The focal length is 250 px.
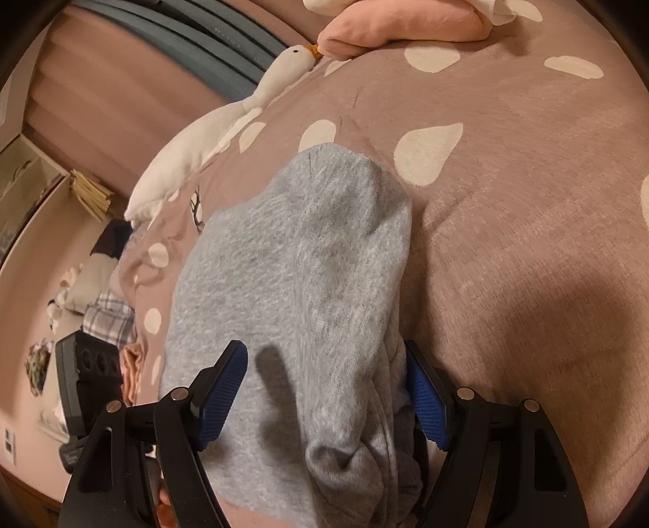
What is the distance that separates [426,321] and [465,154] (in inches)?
4.14

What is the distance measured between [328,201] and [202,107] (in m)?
1.21

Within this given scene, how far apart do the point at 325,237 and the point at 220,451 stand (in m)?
0.13

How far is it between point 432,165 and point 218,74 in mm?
1116

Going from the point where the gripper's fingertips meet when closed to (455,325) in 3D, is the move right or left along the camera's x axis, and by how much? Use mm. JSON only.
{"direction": "right", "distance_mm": 53}

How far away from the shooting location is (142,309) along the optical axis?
540 mm

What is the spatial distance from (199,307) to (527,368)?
17.5 centimetres

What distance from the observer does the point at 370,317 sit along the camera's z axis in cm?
8.0

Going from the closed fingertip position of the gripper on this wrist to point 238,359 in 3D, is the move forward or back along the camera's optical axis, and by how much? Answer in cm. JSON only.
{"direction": "back", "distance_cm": 2.6}

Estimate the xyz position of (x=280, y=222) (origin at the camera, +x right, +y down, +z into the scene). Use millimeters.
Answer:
(-23, -29, 129)

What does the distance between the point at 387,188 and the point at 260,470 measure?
0.468 ft

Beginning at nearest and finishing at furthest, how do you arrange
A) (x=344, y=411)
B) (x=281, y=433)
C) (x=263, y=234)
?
(x=344, y=411) < (x=281, y=433) < (x=263, y=234)

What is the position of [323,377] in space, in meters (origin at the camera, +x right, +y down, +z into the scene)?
(0.000, 0.031, 0.075)

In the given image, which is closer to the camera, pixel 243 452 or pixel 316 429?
pixel 316 429

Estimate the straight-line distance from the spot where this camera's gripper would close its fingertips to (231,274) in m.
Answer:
0.07

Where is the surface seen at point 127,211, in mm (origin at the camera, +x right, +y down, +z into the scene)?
(-591, -199, 558)

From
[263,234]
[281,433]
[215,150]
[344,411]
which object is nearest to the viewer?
[344,411]

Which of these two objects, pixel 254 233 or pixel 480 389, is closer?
pixel 480 389

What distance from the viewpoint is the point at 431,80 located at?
0.571ft

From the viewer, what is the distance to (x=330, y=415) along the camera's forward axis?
0.217 ft

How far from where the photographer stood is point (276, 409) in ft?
0.33

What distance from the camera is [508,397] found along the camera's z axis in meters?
0.06

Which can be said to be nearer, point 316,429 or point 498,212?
point 316,429

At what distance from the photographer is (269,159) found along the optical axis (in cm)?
32.7

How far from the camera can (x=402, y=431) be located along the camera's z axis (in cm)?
8.2

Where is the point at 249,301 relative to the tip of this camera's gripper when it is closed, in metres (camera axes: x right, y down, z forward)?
(-0.042, -0.024, 0.002)

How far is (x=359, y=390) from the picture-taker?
7.0 cm
